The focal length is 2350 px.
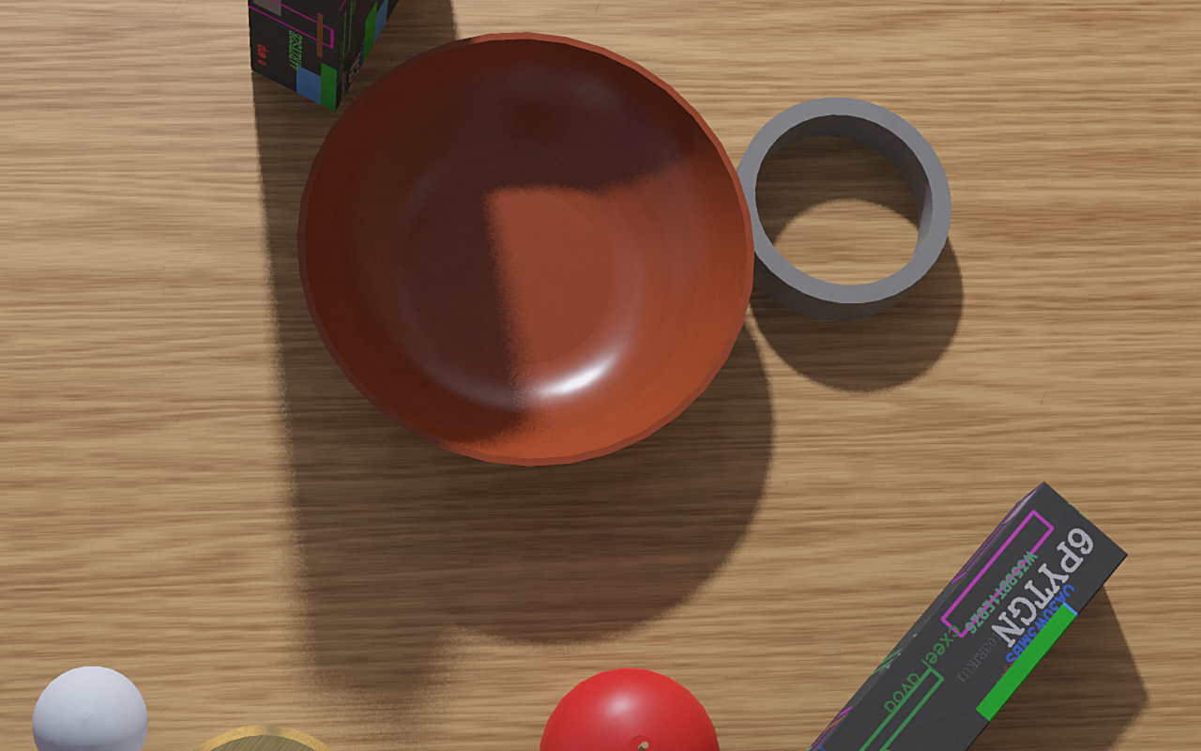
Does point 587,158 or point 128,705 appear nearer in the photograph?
point 128,705

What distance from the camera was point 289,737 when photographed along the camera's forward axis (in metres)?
0.807

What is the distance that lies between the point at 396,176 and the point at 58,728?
264mm

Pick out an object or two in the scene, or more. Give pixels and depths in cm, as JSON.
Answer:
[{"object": "bowl", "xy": [525, 249], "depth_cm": 98.0}, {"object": "ball", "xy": [90, 712], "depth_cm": 86.6}]

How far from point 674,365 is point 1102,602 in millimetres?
204

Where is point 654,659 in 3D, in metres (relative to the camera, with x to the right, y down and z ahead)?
(0.022, 0.114, 0.942)

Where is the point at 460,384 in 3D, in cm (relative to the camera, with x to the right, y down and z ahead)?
(-5.7, 0.4, 95.6)

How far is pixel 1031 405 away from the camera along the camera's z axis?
0.992 meters

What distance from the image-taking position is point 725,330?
942 mm

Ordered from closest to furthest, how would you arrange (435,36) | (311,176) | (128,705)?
1. (128,705)
2. (311,176)
3. (435,36)

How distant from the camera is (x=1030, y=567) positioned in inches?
36.72

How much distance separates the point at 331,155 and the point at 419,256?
2.35 inches

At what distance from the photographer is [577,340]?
3.187 feet

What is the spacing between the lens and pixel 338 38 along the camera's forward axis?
920mm

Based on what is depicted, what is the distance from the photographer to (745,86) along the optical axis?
1018 millimetres

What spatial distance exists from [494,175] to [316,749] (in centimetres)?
28.4

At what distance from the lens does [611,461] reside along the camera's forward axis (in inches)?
37.90
